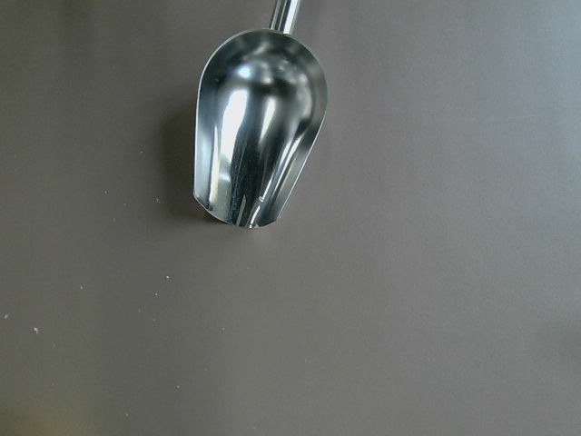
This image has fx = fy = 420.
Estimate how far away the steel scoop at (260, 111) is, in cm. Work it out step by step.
Physical size: about 14.8 cm
Opposite edges: (252, 226), (267, 29)
Size in the image = sqrt((267 - 252)^2 + (226 - 29)^2) = 198 px
Distance from the camera = focal length * physical size / size in the image = 420 * 14.8 / 198 = 31.4 cm
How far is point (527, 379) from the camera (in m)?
0.336
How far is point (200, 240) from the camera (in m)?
0.346
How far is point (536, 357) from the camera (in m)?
0.337
